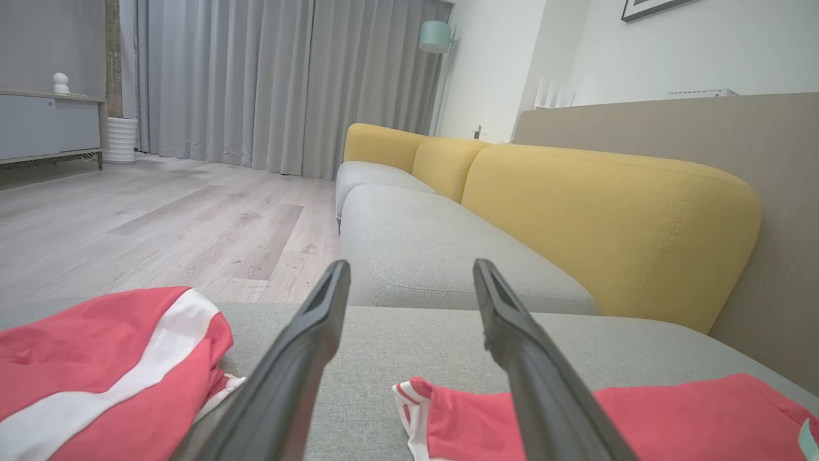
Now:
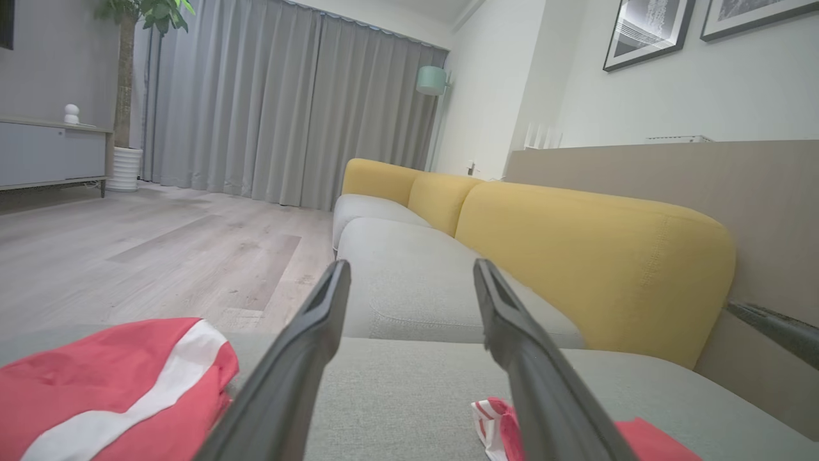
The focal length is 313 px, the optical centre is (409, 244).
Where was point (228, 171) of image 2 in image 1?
[227, 140]
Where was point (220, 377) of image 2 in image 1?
[212, 351]
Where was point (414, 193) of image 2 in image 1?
[418, 158]
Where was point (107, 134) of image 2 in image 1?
[100, 104]
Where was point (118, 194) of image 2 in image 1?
[115, 167]
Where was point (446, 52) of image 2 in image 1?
[451, 5]
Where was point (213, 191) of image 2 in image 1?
[212, 161]
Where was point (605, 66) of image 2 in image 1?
[624, 16]
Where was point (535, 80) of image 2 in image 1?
[548, 33]
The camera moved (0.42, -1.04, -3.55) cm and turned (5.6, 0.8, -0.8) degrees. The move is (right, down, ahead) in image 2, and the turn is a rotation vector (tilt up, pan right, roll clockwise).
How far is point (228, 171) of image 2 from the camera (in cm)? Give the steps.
Same point in image 1: (227, 140)
Lens distortion: small
Corrected for the turn = (227, 140) rotated by (-5.6, -0.8, 0.8) degrees = (227, 170)
Parallax in x = 227 - 228 = -1 px, too small to triangulate
Depth ≈ 331.0 cm
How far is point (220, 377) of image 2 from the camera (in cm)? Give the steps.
Same point in image 1: (212, 351)
Lens distortion: small
Corrected for the turn = (212, 351) rotated by (-5.6, -0.8, 0.8) degrees = (196, 385)
Parallax in x = 196 - 220 = -24 px
Pixels from centre = 196 - 409 = -213 px
Depth = (focal length × move right - pixels from centre × move ahead) / parallax = (313 × 0.42 - (-213) × (-3.55)) / (-24) = (131.46 - 756.15) / (-24) = -624.69 / (-24) = 26.0 cm
